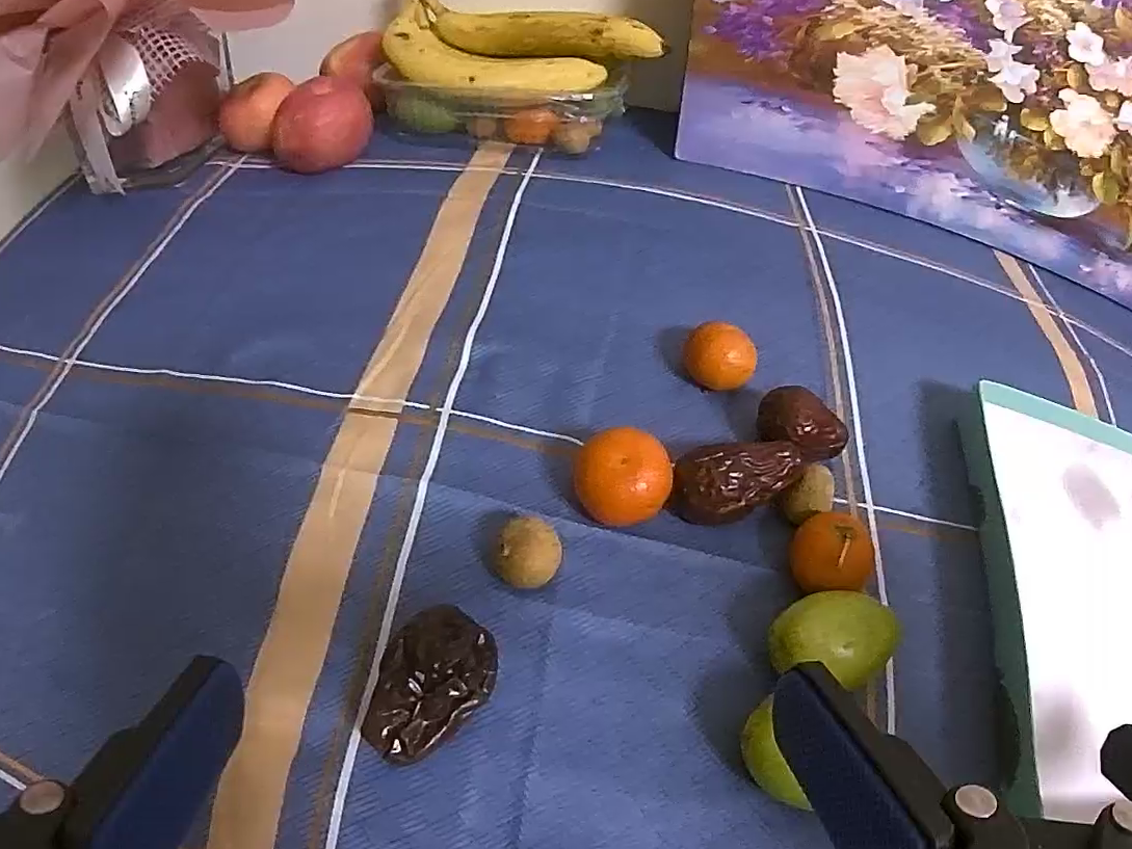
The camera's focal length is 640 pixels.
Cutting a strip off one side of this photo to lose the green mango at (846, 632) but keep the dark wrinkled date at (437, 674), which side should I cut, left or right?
Right.

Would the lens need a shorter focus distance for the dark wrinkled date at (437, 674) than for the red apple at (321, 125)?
Yes.

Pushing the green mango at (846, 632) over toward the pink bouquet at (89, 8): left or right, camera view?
Left.

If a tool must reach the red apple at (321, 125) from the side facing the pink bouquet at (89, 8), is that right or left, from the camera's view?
Left.

